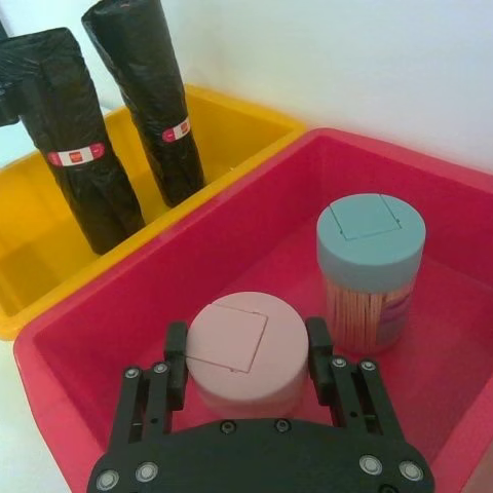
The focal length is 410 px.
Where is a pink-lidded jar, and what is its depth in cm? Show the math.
Position in the image: (239, 382)
Edges: (186, 354), (308, 354)
Apparent size = 308 - 186 = 122 px
Real size ≈ 4.8 cm
Depth = focal length · real size / apparent size = 410 · 4.8 / 122 = 16.1 cm
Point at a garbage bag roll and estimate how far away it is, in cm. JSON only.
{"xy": [69, 123], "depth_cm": 24.1}
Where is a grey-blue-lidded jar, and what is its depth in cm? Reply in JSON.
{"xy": [369, 258], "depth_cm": 17.4}
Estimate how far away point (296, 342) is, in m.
0.16
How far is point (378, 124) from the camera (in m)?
0.26
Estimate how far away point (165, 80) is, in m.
0.28
